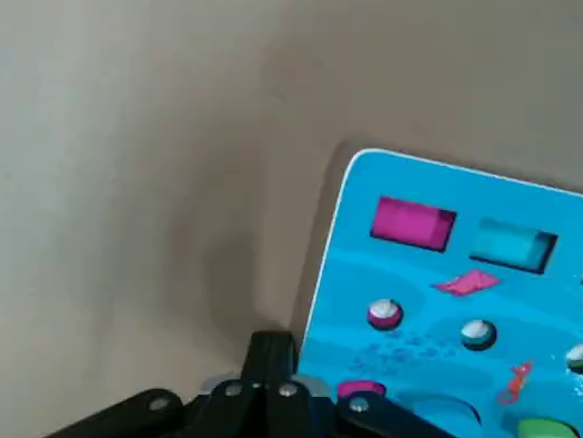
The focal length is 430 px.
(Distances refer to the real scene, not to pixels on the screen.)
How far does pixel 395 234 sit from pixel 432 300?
0.084ft

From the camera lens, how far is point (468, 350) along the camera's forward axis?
0.473ft

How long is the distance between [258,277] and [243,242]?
0.013 metres

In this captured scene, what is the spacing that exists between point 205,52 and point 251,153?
0.032 meters

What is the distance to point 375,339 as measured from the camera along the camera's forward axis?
5.67 inches

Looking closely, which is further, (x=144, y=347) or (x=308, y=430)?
(x=144, y=347)

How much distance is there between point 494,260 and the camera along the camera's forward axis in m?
0.137

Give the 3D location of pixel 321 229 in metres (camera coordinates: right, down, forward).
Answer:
(0.010, 0.003, 0.139)

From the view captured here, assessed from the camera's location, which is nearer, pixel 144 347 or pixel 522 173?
pixel 522 173

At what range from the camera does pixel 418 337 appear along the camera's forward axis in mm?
143

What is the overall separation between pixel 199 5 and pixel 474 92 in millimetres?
83

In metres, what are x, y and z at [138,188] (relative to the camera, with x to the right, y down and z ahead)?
(-0.050, -0.010, 0.140)

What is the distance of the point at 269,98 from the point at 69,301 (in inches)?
3.98

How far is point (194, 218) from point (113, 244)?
30mm

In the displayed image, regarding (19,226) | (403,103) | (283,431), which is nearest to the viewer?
(283,431)

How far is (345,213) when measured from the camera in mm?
132

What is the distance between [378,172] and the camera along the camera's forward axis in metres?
0.128

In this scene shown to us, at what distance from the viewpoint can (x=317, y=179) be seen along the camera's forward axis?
0.134 metres

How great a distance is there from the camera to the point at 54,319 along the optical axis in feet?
0.514

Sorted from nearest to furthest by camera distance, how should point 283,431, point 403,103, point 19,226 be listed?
point 283,431, point 403,103, point 19,226

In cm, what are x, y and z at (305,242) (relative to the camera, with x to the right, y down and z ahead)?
(0.5, 0.8, 14.0)

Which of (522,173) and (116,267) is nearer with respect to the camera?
(522,173)

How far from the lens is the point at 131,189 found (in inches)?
5.53
